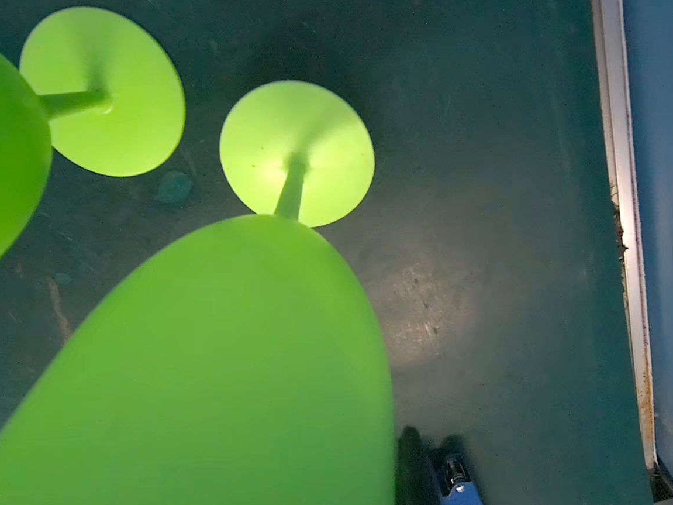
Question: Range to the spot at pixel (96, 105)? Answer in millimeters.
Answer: 195 mm

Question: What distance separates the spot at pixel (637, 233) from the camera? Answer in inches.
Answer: 10.4 in

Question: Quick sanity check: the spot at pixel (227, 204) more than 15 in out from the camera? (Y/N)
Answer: N

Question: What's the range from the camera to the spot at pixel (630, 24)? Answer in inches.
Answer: 8.2 in

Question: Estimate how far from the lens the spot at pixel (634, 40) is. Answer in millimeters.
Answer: 209 mm

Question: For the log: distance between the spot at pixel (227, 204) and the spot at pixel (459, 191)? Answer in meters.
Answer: 0.131 m

